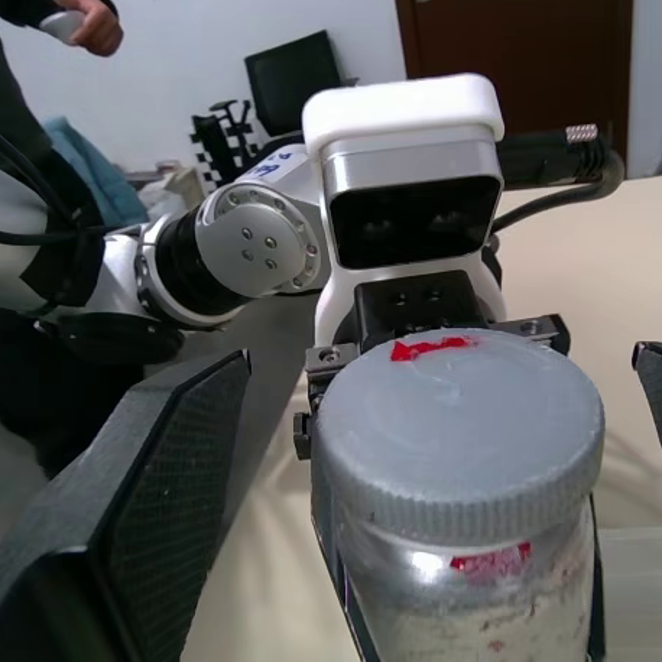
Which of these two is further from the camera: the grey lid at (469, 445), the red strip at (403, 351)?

the red strip

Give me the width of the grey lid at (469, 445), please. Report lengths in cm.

4.3 centimetres

